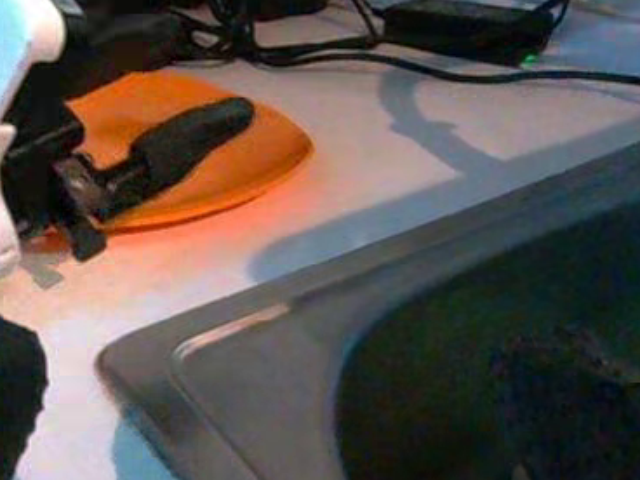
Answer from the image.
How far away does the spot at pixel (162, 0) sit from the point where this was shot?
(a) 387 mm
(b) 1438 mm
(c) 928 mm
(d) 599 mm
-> d
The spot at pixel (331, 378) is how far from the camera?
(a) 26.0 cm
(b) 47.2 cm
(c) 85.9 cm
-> a
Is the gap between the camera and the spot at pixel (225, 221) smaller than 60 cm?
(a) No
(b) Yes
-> b
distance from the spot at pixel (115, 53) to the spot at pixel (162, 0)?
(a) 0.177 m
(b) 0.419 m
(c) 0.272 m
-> b
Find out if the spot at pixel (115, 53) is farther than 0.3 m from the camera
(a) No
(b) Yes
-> a
